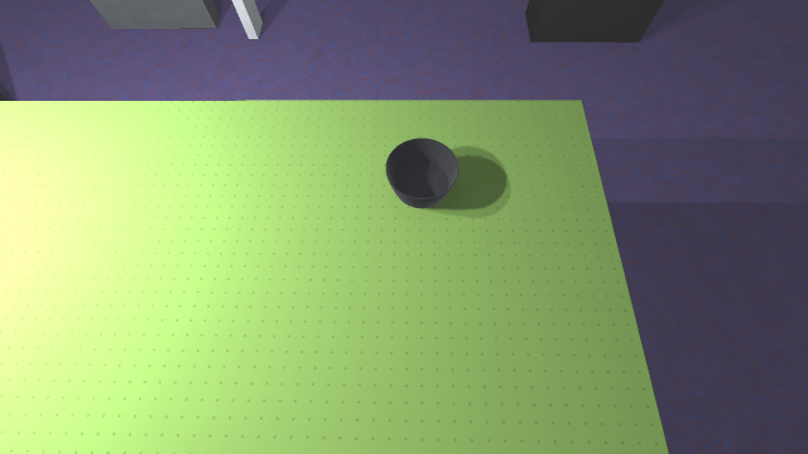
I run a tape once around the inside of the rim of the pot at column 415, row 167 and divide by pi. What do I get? approx. 4 inches
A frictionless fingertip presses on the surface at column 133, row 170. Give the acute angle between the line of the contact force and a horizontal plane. approx. 90 degrees
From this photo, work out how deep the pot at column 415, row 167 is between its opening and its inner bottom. approx. 2 inches
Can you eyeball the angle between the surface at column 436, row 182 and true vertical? approx. 90 degrees
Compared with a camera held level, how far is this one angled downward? approx. 64 degrees
